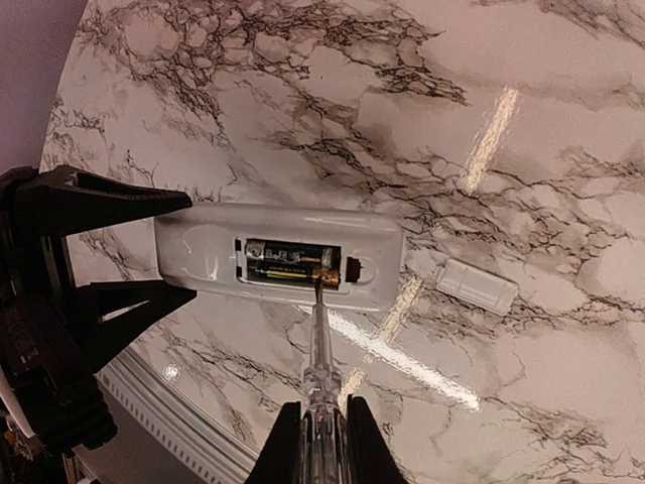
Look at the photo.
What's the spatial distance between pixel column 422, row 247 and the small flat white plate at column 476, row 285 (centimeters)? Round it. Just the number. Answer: 5
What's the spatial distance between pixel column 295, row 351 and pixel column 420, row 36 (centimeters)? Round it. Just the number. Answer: 27
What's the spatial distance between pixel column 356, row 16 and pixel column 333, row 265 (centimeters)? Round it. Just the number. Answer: 20
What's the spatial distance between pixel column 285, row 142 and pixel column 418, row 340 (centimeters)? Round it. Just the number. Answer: 18
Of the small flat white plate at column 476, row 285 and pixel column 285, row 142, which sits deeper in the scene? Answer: pixel column 285, row 142
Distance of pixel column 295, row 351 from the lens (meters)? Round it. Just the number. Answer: 0.29
